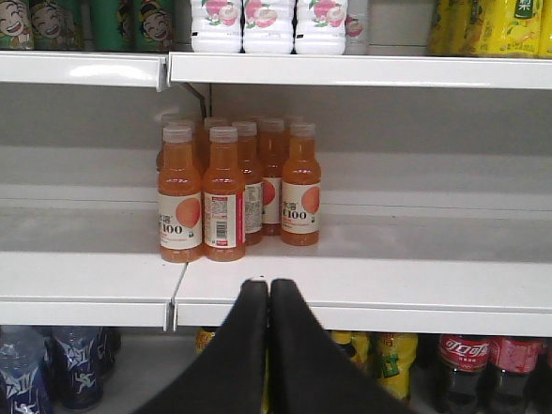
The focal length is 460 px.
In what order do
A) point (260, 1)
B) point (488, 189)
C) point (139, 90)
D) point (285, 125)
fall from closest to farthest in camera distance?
point (260, 1) → point (285, 125) → point (139, 90) → point (488, 189)

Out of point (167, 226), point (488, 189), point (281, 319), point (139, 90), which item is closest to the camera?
point (281, 319)

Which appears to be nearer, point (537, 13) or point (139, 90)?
point (537, 13)

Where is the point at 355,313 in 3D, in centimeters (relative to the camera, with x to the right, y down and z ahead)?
(9.9, 13.3, 58.7)

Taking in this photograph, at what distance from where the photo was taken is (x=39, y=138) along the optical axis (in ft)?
2.825

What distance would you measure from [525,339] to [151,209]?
2.247ft

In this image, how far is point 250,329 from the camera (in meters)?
0.090

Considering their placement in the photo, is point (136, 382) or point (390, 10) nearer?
point (390, 10)

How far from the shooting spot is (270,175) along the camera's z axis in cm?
76.4

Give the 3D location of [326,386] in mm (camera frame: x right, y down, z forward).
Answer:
(8, 27, 72)

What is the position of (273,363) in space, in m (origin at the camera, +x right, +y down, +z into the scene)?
(-0.001, 0.033, 0.098)

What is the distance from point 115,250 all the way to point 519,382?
2.265ft

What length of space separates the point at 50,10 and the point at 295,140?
399mm

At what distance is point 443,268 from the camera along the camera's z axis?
0.695 metres

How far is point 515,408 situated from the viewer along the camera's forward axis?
2.625 feet

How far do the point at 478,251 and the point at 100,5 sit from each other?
0.718 m

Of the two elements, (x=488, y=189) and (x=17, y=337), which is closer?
(x=17, y=337)

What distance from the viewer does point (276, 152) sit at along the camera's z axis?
0.766m

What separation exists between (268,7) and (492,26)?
27.6 cm

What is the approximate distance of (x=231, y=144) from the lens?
0.654m

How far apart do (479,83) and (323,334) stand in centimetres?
47.2

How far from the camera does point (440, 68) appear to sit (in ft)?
1.586

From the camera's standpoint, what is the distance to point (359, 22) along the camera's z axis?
0.737 metres
